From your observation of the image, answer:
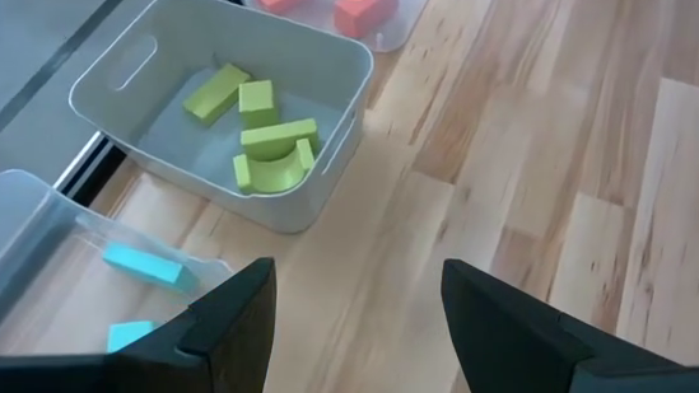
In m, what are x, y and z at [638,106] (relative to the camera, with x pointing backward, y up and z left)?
(-0.360, 0.077, -0.245)

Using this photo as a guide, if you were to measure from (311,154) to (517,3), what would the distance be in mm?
278

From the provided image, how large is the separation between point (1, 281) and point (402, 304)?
0.960 ft

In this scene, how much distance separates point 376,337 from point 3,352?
0.27 metres

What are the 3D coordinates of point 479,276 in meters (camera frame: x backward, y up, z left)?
(-0.094, -0.018, -0.029)

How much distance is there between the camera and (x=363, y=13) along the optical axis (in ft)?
1.22

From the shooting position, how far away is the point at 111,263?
0.924 ft

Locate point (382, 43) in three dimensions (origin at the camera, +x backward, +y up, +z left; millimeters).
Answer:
(-395, 144, -31)

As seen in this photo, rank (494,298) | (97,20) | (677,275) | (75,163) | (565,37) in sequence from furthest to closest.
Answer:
(97,20), (565,37), (75,163), (677,275), (494,298)

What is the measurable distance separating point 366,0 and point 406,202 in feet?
0.62

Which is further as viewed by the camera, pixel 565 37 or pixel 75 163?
pixel 565 37

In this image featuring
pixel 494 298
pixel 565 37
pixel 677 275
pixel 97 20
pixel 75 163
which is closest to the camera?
pixel 494 298

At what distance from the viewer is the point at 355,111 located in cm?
29.3

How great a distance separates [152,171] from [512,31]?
356 millimetres

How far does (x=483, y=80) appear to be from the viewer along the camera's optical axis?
14.94 inches

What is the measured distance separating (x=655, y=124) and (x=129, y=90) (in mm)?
436

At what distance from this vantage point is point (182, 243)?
0.32m

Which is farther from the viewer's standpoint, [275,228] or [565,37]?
[565,37]

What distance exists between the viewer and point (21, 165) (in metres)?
1.37

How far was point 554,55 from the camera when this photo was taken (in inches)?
15.36

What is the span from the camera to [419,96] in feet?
1.23

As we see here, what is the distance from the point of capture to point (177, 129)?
363 mm

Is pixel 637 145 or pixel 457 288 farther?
pixel 637 145
